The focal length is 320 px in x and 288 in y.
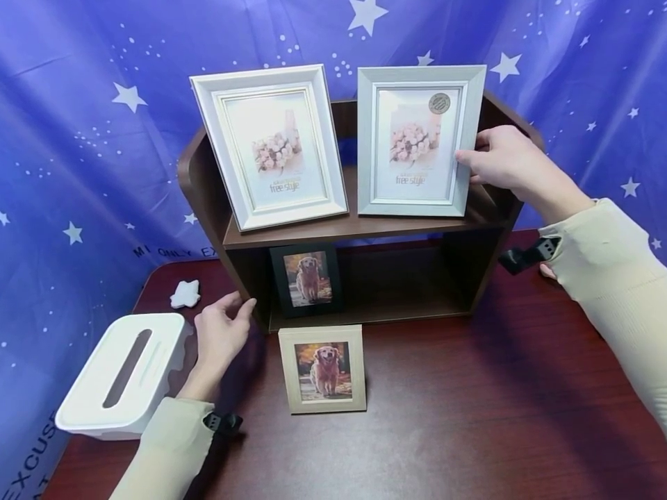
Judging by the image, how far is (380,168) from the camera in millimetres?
422

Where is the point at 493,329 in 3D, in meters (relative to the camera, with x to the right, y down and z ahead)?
(0.293, 0.161, 0.572)

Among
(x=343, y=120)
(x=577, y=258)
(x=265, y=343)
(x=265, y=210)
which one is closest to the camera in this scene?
(x=577, y=258)

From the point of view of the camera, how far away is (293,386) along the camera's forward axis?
1.600ft

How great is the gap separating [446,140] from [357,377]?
385 millimetres

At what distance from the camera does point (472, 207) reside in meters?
0.441

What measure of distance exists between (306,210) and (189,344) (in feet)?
1.089

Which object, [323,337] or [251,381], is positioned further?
[251,381]

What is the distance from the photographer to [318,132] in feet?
1.351

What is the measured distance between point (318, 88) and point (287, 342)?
0.371m

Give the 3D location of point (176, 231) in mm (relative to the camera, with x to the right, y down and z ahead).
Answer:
(-327, -43, 705)

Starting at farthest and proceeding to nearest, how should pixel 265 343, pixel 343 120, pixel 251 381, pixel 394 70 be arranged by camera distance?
pixel 265 343 > pixel 251 381 > pixel 343 120 > pixel 394 70

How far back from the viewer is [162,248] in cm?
75.8

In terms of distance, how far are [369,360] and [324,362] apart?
0.380ft

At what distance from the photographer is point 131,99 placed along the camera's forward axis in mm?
536

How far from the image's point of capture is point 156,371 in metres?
0.497

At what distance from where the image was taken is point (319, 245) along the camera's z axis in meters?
0.592

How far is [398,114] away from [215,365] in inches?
16.86

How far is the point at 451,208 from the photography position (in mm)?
419

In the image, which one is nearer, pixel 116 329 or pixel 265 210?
pixel 265 210

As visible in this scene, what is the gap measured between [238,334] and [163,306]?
0.984 feet

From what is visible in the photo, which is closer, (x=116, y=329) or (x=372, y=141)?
(x=372, y=141)

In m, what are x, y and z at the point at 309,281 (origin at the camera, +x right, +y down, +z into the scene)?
(-0.044, 0.065, 0.608)
